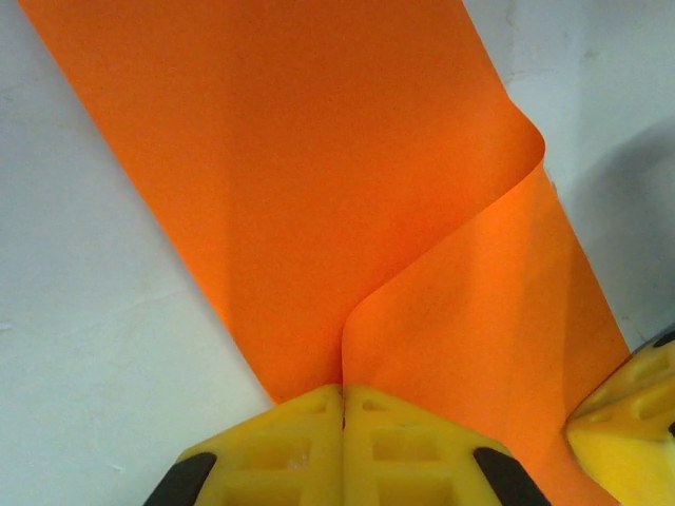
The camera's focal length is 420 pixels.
Of pixel 272,420 and pixel 300,312, the one nearer the lens is pixel 272,420.
Of pixel 153,154 and pixel 577,436, the one nearer the lens is pixel 153,154.
In camera coordinates, pixel 348,206 has a depth of 9.8 cm.
The distance from the camera to pixel 290,263 is 9.4 cm.
The estimated distance from pixel 290,263 to pixel 300,312 is 1.2 cm.
Seen from the camera, pixel 63,225 lies at a depth of 8.4 cm.
The actual distance between pixel 272,420 and pixel 153,154 is close to 5.8 cm.
